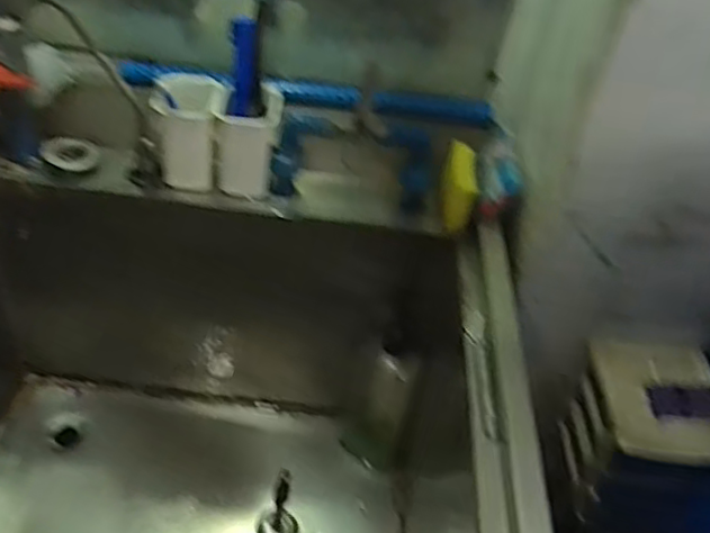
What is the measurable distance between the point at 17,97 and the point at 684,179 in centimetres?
77.5

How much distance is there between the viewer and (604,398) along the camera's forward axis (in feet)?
2.77

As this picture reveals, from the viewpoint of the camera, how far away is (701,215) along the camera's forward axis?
79.1 centimetres

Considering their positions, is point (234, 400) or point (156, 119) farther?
point (234, 400)

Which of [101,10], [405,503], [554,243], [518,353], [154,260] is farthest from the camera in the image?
[154,260]

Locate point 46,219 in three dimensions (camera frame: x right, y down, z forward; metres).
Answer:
(-0.438, -0.066, 1.001)

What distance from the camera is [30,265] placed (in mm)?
1044

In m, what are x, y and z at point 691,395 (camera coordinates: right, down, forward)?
(0.385, 0.150, 0.864)

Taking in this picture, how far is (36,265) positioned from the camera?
1052mm

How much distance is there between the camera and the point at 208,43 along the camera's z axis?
1.05 metres

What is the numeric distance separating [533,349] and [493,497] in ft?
0.93

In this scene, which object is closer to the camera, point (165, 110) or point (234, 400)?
point (165, 110)

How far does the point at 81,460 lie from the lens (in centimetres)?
107.1

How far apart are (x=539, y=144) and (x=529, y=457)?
0.40m

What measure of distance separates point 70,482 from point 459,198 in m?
0.69

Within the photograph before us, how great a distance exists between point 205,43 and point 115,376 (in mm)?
614

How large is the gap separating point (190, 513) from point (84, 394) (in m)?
0.28

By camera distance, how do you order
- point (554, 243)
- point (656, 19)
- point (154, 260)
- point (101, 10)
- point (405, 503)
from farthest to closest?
point (154, 260), point (405, 503), point (101, 10), point (554, 243), point (656, 19)

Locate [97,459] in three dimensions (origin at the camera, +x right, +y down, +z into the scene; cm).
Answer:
(-39.7, 29.7, 107.9)

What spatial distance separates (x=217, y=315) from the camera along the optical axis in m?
1.34

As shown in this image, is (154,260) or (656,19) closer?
(656,19)

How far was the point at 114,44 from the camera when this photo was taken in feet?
3.24

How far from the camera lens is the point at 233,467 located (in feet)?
3.53
